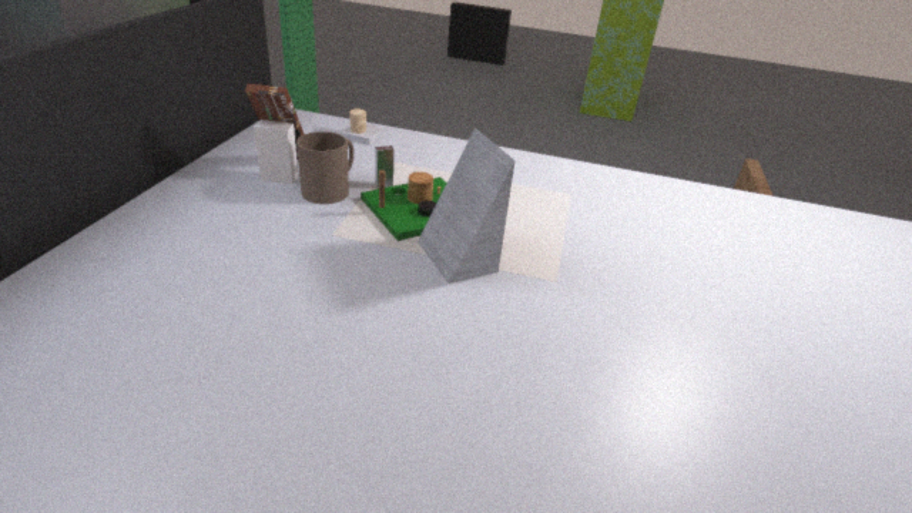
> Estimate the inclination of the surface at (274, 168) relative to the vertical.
0°
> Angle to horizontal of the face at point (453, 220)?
66°
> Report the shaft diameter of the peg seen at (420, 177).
0.046 meters
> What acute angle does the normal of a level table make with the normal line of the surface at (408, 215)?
0°
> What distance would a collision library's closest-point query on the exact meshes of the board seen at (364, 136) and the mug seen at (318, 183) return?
0.165 meters
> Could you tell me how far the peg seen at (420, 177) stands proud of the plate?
0.043 meters
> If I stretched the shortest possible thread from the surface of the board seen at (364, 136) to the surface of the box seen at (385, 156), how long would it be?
0.185 meters
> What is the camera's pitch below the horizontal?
35°
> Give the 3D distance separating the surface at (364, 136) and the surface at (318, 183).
0.290 meters
